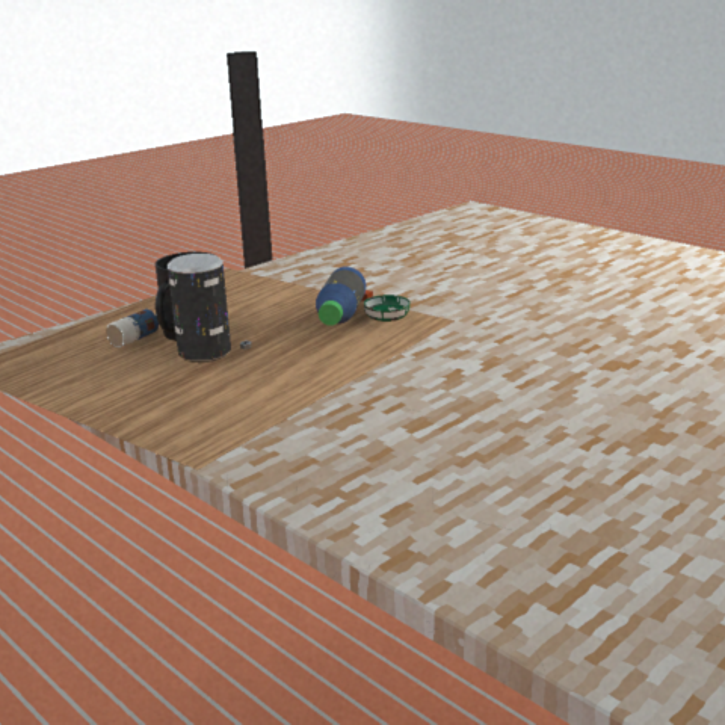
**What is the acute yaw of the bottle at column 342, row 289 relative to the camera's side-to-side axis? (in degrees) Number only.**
80

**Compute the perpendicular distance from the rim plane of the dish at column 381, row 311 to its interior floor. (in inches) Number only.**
0.5

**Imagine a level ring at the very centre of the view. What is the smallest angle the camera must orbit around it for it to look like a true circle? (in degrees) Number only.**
66

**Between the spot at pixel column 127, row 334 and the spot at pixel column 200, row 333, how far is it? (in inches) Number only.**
4.7

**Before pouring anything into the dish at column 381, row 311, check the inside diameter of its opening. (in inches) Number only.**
2.4

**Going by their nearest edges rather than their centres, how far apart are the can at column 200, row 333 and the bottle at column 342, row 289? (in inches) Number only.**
4.7

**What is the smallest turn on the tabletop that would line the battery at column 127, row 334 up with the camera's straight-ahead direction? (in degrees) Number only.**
35

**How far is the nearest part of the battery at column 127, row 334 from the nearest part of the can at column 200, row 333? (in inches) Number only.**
2.5

